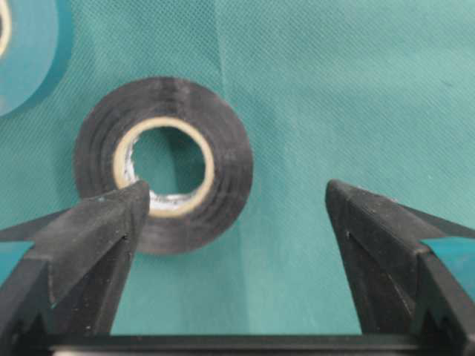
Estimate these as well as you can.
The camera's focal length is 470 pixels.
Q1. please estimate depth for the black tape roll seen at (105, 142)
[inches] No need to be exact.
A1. 7

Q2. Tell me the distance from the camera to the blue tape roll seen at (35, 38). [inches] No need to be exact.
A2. 7

